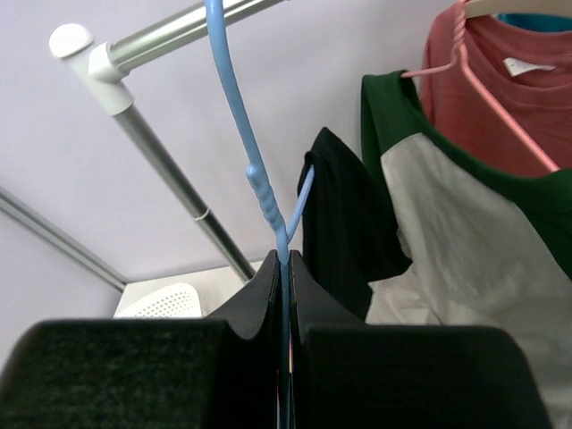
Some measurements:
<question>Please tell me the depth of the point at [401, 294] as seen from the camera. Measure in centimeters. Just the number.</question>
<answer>57.5</answer>
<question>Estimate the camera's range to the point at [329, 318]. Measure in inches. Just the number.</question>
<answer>3.2</answer>
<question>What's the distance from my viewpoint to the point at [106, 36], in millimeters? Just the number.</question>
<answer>459</answer>
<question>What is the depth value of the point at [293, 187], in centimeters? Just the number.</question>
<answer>64.6</answer>
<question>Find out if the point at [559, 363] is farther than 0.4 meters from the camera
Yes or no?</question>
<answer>No</answer>
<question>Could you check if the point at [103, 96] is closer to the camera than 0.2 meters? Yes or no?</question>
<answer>No</answer>
